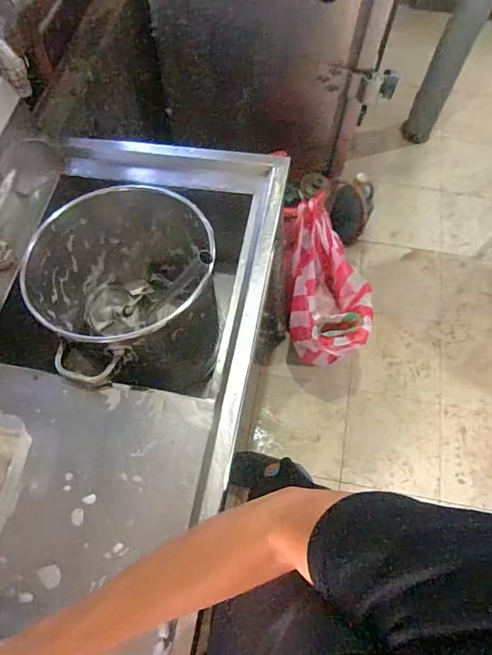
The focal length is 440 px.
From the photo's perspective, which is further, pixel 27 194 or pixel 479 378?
pixel 479 378

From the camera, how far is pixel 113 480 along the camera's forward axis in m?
0.607

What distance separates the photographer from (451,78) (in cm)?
159.4

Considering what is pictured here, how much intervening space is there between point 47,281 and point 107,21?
0.718 metres

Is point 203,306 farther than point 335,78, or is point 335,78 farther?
point 335,78

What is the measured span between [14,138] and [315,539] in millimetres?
825

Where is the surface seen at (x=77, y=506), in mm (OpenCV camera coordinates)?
(-229, 243, 598)

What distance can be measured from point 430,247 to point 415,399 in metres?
0.589

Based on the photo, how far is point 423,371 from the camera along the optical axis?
1438 millimetres

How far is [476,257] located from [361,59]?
960mm

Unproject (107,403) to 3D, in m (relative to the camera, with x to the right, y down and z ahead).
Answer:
(-0.206, 0.113, 0.656)

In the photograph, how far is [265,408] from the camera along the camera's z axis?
55.28 inches

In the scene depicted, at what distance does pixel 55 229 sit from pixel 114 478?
420 mm

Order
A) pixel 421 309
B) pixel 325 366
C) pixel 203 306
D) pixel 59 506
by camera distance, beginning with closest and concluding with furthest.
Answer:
1. pixel 59 506
2. pixel 203 306
3. pixel 325 366
4. pixel 421 309

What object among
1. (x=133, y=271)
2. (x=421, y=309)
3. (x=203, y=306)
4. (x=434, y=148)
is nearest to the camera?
(x=203, y=306)

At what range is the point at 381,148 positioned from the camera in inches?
75.06

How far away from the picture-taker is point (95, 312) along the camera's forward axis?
913mm

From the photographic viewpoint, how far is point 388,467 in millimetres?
1310

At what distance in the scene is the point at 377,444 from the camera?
133.7 centimetres

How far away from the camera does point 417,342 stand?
1.486m

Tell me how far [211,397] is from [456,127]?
5.978 ft

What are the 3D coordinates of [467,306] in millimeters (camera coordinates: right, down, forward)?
(776, -72, 1540)

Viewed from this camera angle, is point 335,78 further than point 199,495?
Yes
